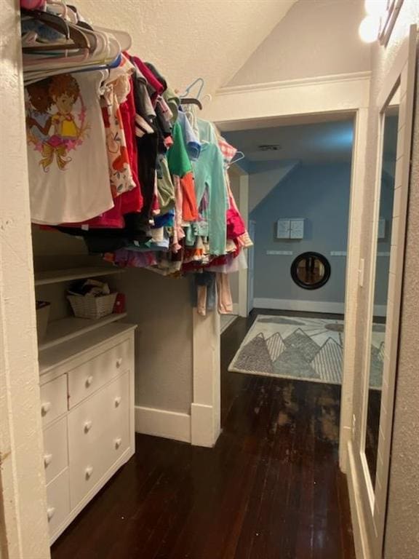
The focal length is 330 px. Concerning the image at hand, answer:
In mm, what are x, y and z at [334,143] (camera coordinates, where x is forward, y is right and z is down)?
(4359, 1638, -1781)

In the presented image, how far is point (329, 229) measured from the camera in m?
5.82

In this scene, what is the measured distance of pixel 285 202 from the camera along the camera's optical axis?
596cm

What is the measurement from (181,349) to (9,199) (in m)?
1.73

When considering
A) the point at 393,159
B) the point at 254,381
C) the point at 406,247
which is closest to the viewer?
the point at 406,247

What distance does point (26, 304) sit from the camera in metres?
0.64

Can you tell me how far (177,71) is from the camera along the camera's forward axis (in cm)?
170

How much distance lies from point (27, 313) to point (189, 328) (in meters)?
1.58

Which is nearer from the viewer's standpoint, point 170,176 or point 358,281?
point 170,176

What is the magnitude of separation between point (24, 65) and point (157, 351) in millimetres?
1817

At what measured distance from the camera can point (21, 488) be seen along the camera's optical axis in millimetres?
637

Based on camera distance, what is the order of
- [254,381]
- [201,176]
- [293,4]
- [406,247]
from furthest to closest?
[254,381] > [293,4] > [201,176] > [406,247]

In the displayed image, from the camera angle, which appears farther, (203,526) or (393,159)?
(203,526)

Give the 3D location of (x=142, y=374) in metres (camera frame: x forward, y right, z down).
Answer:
(2.32, -0.47, 0.66)

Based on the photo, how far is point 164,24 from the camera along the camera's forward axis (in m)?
1.39

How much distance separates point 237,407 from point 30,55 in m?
2.60

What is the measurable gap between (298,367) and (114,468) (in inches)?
86.2

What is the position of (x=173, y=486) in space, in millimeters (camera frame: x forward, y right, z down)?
(1854, -201, 1156)

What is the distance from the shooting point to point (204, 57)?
5.65ft

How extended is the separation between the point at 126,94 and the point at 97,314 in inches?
52.9

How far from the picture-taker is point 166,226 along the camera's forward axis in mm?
1199

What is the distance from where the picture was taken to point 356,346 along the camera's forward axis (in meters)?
1.92

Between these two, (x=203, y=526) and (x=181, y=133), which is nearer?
(x=181, y=133)
